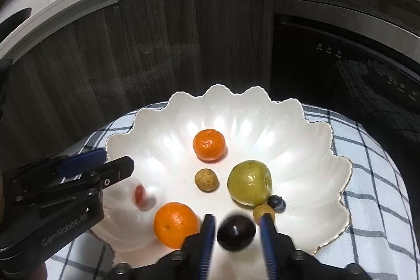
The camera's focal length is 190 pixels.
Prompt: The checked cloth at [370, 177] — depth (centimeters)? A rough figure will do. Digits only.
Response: 23

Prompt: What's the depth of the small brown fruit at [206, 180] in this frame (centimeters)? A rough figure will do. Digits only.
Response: 21

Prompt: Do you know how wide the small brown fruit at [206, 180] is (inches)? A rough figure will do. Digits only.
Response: 1

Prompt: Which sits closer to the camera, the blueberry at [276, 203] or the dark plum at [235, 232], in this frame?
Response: dark plum

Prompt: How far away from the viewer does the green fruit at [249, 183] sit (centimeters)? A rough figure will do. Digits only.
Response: 19

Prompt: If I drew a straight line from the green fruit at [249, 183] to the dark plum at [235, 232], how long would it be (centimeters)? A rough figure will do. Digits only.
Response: 8

